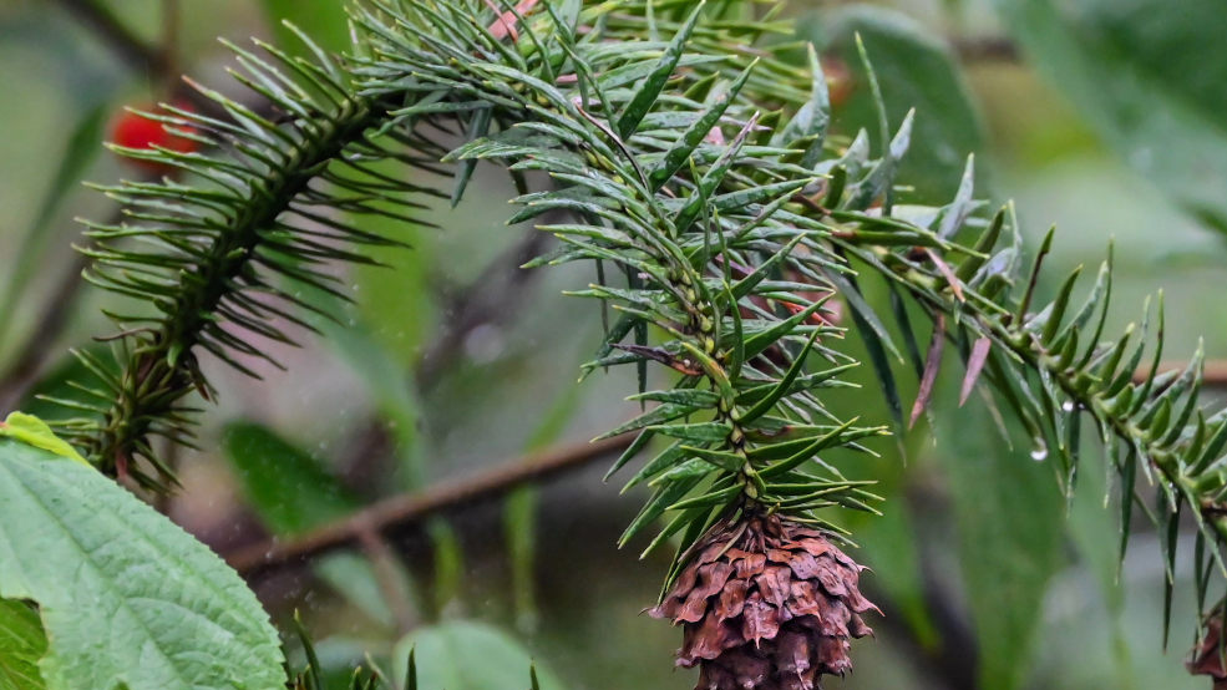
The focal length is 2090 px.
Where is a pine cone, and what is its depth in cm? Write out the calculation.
Pixel: (766, 613)
Edges: (696, 681), (835, 544)
Size in pixels = √((835 - 696)² + (681 - 544)²) = 195 px
Physical size ≈ 2.7 cm
Depth = focal length · physical size / size in pixels = 2090 · 2.7 / 195 = 28.9 cm
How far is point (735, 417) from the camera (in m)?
0.299
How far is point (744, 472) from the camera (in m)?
0.298
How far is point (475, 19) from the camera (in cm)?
32.2
